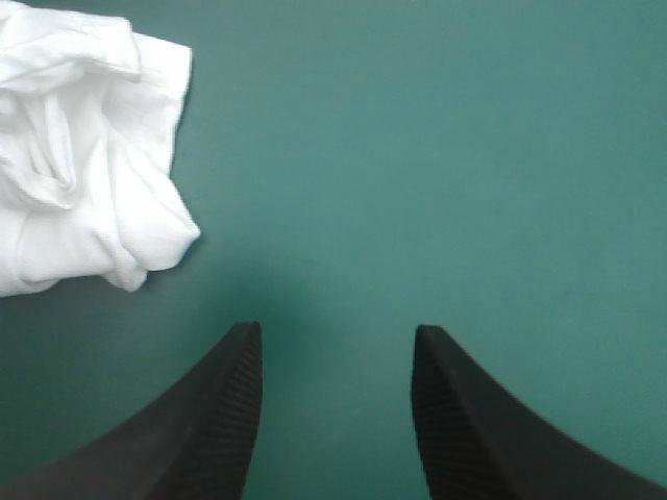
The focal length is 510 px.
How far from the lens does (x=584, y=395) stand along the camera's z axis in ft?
0.950

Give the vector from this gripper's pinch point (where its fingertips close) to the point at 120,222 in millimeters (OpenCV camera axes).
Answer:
(-95, -34, 106)

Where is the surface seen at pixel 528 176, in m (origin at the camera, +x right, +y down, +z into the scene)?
(0.114, -0.029, 0.299)

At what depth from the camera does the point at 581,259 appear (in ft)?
0.984

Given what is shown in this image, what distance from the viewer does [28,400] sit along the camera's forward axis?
0.236 meters

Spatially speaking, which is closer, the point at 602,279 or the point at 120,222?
the point at 120,222

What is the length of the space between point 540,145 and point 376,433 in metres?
0.187

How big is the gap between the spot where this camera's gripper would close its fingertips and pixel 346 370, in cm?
14.8

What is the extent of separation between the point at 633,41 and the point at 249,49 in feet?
0.783

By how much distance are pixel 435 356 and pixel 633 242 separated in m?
0.261

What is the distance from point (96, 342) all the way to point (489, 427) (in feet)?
0.709

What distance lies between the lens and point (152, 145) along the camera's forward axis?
26.0 centimetres

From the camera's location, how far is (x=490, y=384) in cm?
9.1

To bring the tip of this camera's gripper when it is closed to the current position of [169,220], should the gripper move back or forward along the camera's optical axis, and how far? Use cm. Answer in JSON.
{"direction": "forward", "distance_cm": 11.7}

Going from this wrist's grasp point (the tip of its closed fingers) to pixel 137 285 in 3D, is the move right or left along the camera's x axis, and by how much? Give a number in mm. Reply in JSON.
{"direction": "left", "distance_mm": 92}

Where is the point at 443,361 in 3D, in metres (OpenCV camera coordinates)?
(0.021, 0.026, 0.099)

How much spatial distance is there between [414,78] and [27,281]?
21.9cm

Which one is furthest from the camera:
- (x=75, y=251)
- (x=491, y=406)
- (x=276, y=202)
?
(x=276, y=202)

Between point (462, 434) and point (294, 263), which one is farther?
point (294, 263)

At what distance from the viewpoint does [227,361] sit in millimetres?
97

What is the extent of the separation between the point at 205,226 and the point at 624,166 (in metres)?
0.249

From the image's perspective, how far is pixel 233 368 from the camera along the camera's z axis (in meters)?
0.095

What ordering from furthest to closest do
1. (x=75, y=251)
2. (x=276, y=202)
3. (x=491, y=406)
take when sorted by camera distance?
(x=276, y=202) → (x=75, y=251) → (x=491, y=406)

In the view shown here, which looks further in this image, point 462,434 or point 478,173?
point 478,173

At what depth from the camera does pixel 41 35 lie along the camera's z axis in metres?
0.190

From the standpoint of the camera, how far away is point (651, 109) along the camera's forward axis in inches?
12.69

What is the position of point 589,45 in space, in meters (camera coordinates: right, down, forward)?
(0.158, -0.111, 0.319)
